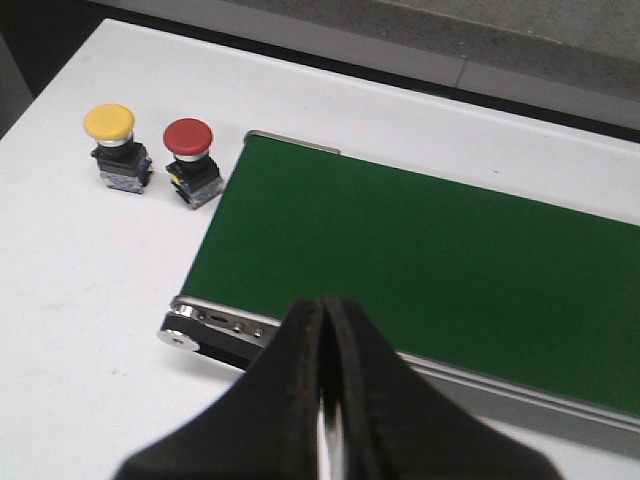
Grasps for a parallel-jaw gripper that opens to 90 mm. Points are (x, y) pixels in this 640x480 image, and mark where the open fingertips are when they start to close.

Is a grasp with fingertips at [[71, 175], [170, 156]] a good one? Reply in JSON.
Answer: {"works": false, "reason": "blocked"}

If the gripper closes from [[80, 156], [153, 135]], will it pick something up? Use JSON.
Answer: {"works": true}

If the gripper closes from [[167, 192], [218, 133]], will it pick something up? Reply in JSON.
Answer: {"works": true}

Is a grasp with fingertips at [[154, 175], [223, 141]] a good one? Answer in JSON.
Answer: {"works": true}

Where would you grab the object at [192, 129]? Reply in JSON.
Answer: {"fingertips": [[156, 166], [228, 154]]}

